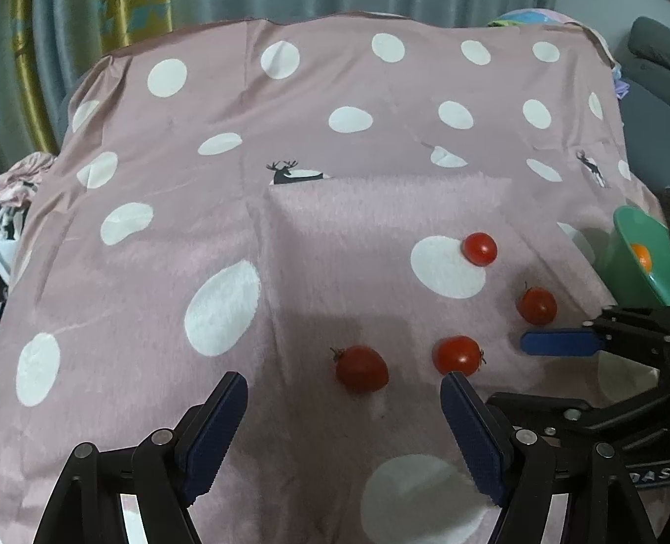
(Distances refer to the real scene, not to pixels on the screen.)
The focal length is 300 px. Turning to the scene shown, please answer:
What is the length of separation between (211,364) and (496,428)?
0.534ft

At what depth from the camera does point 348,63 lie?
0.441 m

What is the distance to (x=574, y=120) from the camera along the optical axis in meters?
0.435

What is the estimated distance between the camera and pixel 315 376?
0.577 feet

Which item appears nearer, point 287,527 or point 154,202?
point 287,527

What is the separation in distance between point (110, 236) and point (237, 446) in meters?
0.268

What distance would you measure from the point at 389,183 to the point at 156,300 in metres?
0.232

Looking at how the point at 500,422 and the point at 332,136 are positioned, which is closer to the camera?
the point at 500,422

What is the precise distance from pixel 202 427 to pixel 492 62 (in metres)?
0.725

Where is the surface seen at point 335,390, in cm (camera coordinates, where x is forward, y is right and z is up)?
(17.2, 0.0, -7.1)

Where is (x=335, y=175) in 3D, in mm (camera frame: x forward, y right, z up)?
(337, 1, 111)

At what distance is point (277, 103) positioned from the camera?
17.36 inches

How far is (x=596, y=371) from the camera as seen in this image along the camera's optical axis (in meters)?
0.162

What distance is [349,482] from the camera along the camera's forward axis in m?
0.130

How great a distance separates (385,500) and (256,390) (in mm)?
89

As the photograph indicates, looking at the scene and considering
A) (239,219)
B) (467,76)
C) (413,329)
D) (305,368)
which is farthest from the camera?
(467,76)

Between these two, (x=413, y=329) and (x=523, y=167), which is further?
(x=523, y=167)

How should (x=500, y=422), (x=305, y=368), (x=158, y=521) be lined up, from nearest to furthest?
(x=158, y=521) → (x=500, y=422) → (x=305, y=368)

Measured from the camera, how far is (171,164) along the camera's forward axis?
364 mm

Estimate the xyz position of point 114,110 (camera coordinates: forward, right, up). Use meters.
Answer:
(0.347, -0.361, 0.272)

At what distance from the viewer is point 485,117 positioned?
47.2cm

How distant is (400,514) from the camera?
0.360ft

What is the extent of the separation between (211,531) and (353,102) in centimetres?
55.0
